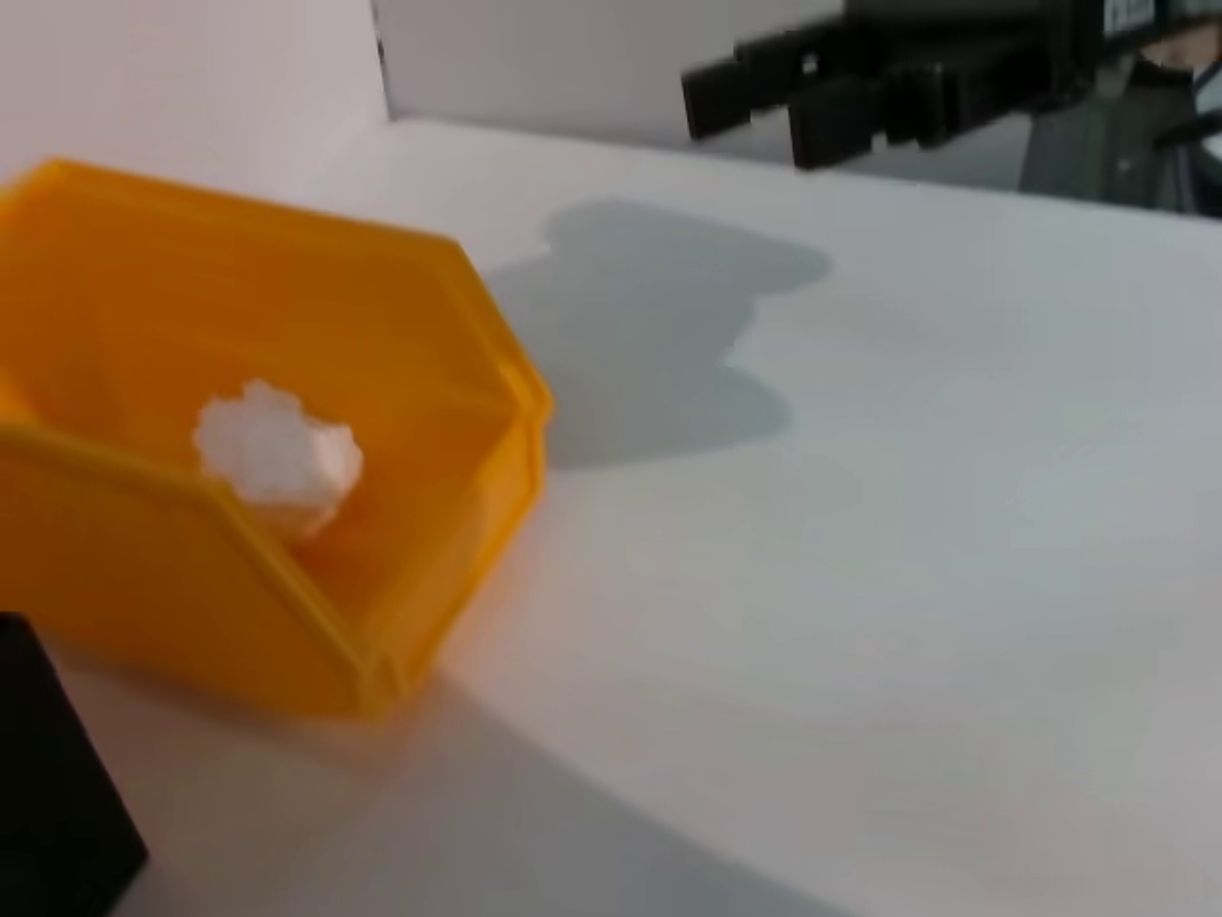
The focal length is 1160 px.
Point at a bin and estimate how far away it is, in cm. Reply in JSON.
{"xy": [251, 575], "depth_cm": 34.0}
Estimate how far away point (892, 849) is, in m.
0.36
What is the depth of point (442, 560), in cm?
38.2
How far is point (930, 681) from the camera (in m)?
0.41
